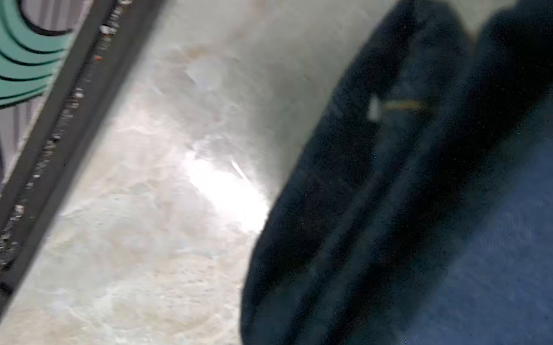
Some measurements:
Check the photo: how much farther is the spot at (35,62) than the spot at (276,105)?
3.7 cm.
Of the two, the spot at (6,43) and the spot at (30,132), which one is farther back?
The spot at (30,132).
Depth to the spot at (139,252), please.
22.8 cm.
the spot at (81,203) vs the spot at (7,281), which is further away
The spot at (7,281).
